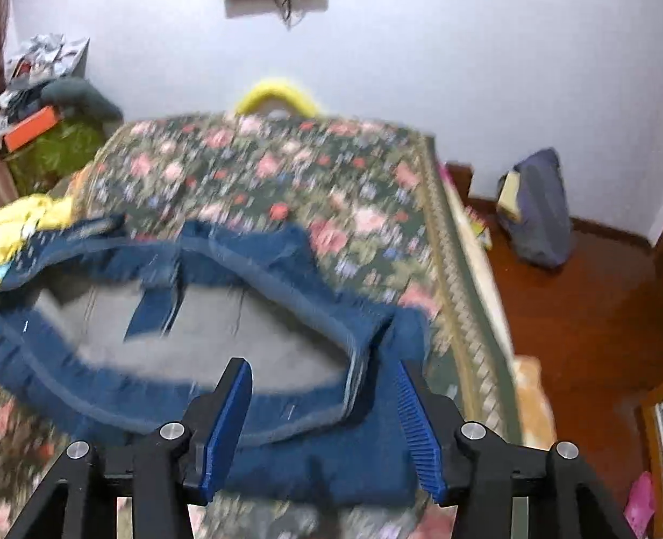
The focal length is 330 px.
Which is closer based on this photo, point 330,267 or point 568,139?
point 330,267

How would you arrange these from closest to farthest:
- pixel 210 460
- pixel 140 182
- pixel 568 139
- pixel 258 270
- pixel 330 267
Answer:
pixel 210 460
pixel 258 270
pixel 330 267
pixel 140 182
pixel 568 139

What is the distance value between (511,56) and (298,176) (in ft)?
3.648

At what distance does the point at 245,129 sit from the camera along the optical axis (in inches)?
25.47

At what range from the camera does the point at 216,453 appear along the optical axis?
2.69 inches

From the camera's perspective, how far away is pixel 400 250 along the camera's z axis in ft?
1.525

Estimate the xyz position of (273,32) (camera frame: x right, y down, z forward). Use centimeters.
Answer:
(-21.6, -94.3, 105.9)

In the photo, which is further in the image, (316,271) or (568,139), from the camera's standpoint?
(568,139)

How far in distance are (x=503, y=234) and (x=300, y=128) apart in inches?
42.32

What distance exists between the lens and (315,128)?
627mm

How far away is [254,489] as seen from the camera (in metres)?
0.198

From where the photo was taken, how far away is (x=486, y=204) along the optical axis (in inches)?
55.39

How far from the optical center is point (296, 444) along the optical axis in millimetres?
221

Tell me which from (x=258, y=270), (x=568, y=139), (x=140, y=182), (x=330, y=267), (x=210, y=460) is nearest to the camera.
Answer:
(x=210, y=460)

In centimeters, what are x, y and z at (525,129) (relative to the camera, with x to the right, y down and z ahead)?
(82.1, -59.5, 114.0)

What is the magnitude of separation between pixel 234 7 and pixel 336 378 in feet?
4.638

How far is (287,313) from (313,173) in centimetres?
29.3

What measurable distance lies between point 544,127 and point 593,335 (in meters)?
0.864

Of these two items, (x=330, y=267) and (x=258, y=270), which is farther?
(x=330, y=267)

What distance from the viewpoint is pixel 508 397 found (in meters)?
0.271

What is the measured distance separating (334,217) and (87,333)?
359 mm

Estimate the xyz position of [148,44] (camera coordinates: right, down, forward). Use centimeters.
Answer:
(-81.9, -104.8, 109.3)

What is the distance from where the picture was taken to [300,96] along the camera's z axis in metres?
1.232
